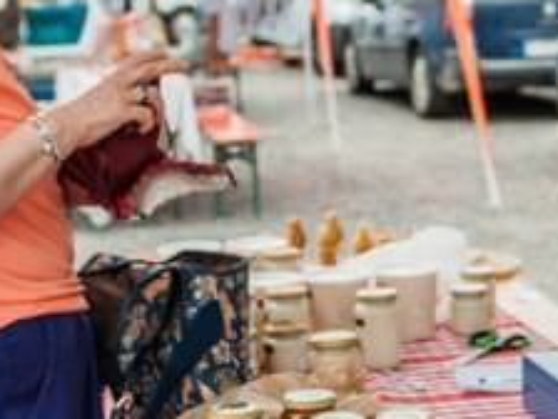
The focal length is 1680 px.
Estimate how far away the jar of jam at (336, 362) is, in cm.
289.5
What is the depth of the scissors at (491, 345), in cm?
328.7
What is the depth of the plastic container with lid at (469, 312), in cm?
341.2
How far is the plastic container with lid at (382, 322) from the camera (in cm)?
314.3
